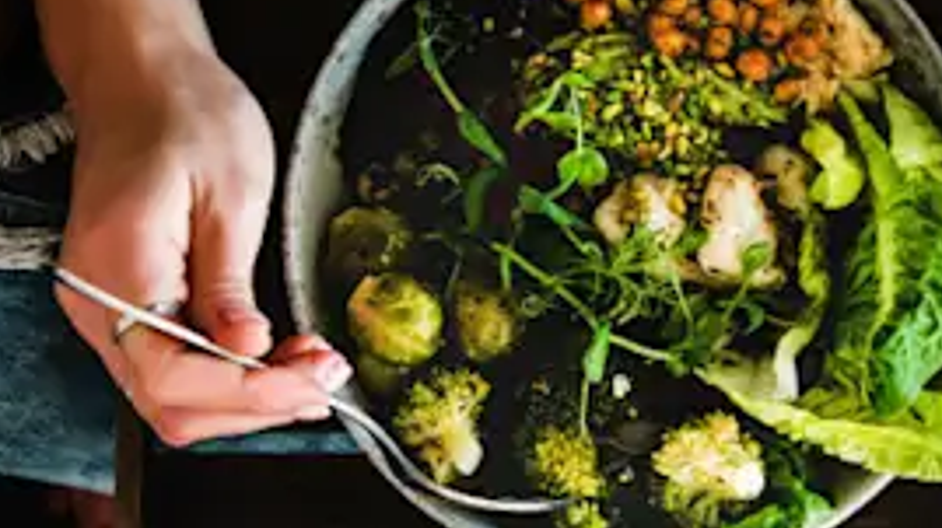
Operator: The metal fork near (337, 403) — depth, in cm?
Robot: 106.8 centimetres
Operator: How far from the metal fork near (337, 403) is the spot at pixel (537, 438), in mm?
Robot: 76 millimetres
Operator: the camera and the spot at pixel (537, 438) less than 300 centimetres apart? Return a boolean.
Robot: true
